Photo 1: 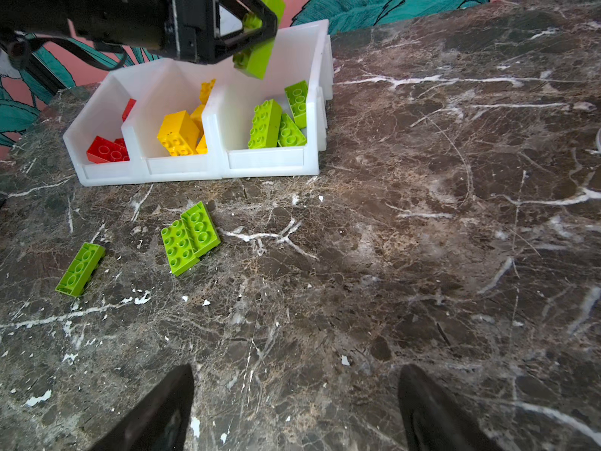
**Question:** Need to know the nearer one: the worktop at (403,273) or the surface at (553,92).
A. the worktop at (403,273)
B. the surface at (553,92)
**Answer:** A. the worktop at (403,273)

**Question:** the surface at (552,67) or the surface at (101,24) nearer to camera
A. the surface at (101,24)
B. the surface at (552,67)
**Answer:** A. the surface at (101,24)

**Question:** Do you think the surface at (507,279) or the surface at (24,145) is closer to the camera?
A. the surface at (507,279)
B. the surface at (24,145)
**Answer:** A. the surface at (507,279)

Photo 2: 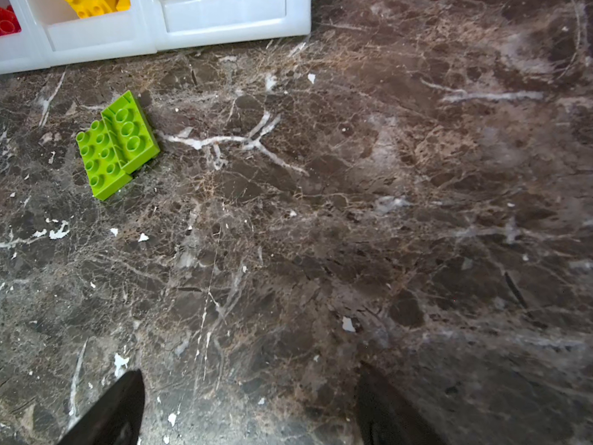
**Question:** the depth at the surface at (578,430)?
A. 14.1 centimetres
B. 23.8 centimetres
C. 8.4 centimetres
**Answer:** A. 14.1 centimetres

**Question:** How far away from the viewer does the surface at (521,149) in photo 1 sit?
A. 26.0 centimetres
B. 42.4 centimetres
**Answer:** A. 26.0 centimetres

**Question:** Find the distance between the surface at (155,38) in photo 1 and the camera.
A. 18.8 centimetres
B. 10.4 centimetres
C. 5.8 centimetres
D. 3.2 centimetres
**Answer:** A. 18.8 centimetres

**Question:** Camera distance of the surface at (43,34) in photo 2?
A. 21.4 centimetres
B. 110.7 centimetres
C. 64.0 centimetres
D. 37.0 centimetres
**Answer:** A. 21.4 centimetres

